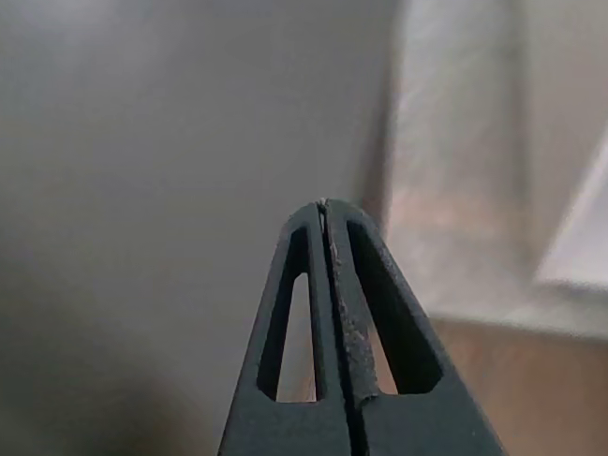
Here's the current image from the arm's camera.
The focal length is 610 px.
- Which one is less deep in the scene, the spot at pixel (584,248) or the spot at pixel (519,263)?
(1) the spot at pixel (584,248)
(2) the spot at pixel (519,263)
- (1) the spot at pixel (584,248)
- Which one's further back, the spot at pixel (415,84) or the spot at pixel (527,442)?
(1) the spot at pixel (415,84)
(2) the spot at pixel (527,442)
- (1) the spot at pixel (415,84)
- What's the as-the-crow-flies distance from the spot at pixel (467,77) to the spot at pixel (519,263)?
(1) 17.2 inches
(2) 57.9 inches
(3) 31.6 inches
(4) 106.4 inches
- (1) 17.2 inches
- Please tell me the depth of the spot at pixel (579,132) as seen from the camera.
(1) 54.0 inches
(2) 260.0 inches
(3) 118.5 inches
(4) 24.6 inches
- (4) 24.6 inches
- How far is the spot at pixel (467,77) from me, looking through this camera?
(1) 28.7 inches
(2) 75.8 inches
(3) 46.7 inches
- (3) 46.7 inches
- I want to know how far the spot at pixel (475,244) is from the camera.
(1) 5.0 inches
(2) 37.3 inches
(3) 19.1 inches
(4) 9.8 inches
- (2) 37.3 inches
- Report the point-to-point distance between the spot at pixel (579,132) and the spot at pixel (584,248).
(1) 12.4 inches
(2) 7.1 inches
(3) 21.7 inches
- (2) 7.1 inches
